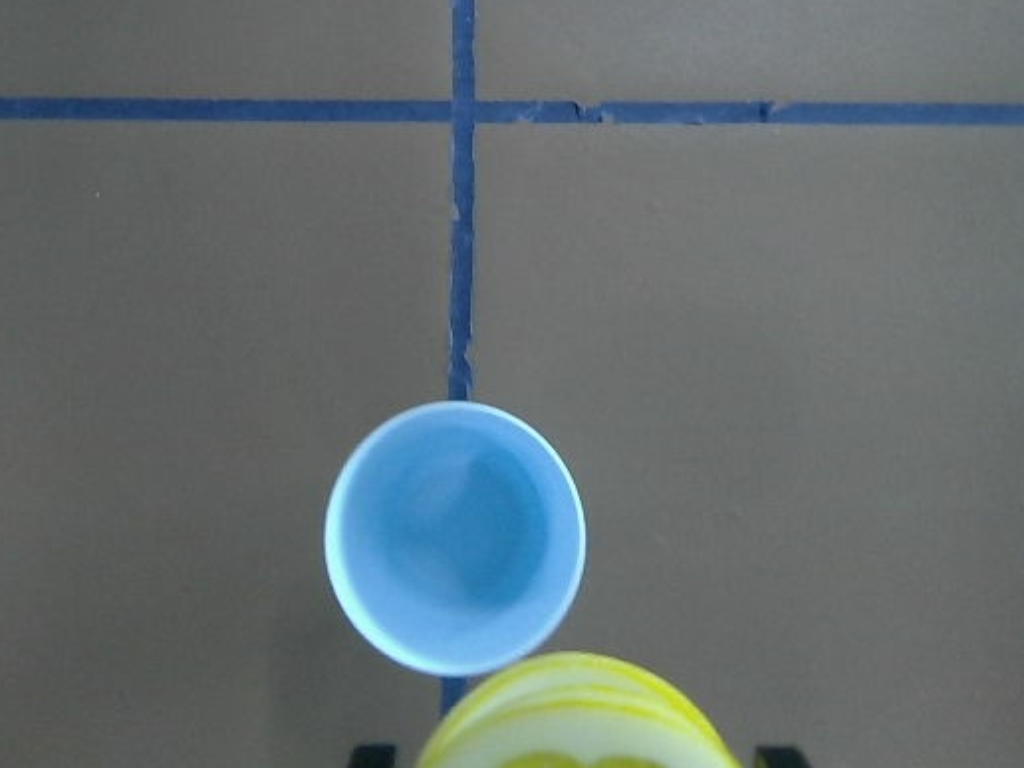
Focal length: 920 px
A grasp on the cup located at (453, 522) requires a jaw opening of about 7.7 centimeters.
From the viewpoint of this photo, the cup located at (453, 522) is 33.4 centimeters away.
